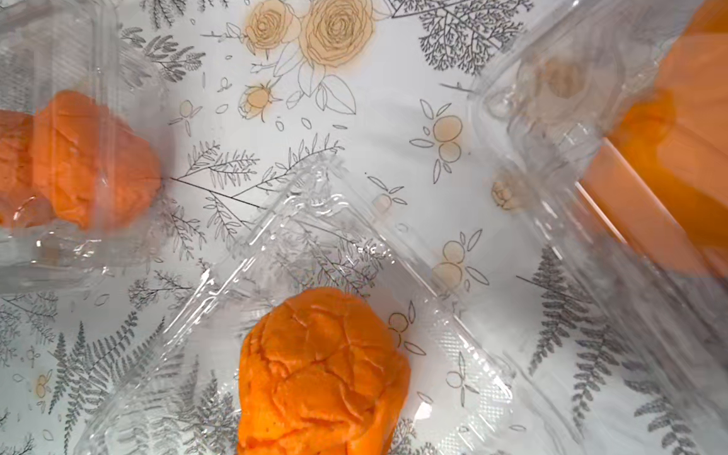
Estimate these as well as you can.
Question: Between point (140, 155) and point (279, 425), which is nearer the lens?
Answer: Point (279, 425)

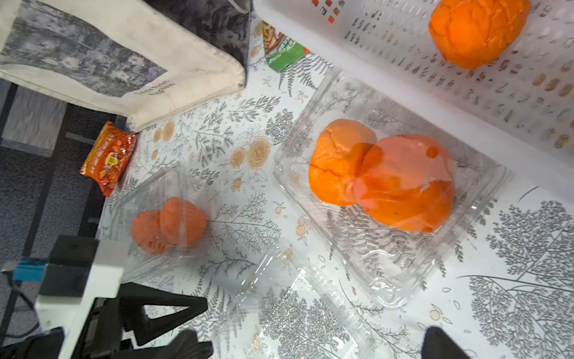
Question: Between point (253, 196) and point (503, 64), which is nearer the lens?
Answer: Point (503, 64)

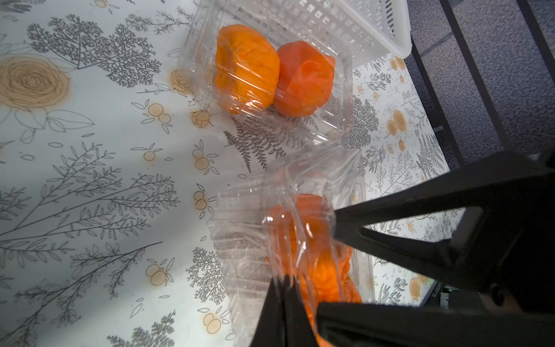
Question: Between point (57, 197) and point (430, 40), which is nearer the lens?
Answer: Point (57, 197)

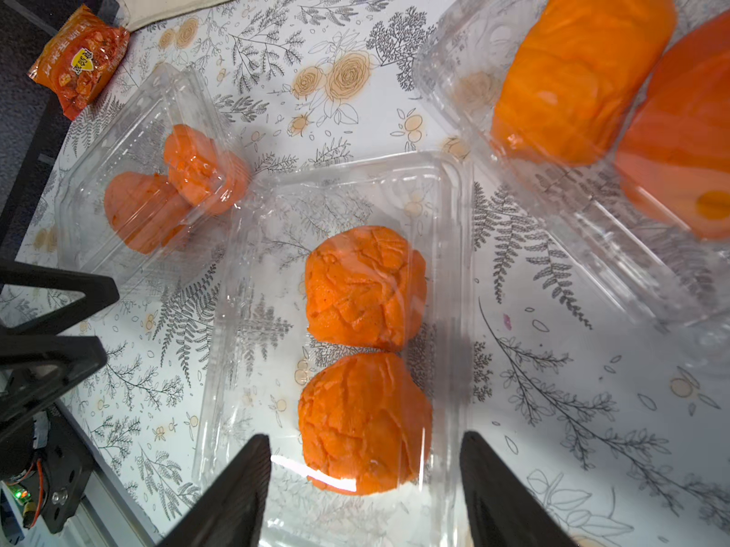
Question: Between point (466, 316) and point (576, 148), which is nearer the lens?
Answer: Point (576, 148)

